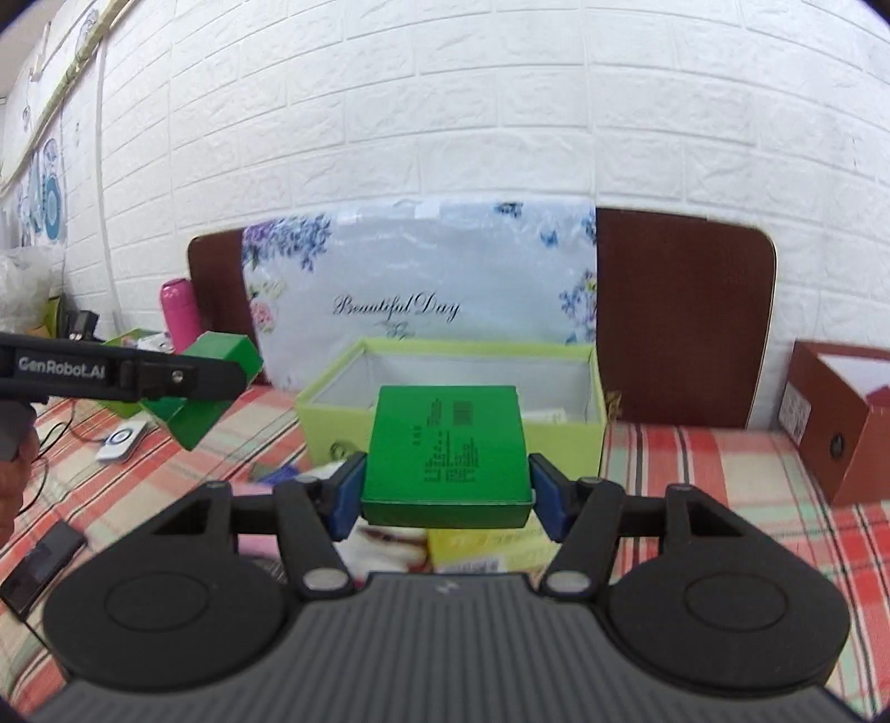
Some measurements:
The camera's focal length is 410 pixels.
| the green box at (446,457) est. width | 0.053 m. |
